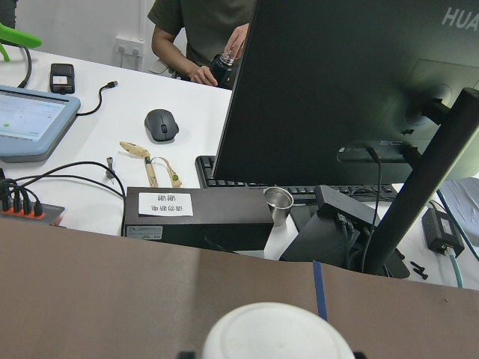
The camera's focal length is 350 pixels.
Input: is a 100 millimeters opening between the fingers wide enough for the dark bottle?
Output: Yes.
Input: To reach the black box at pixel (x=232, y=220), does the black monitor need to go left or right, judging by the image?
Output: Left.
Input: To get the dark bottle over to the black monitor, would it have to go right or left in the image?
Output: Right.
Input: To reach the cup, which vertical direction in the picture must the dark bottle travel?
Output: Down.
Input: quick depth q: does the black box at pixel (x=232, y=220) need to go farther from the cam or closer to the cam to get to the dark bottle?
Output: Farther.
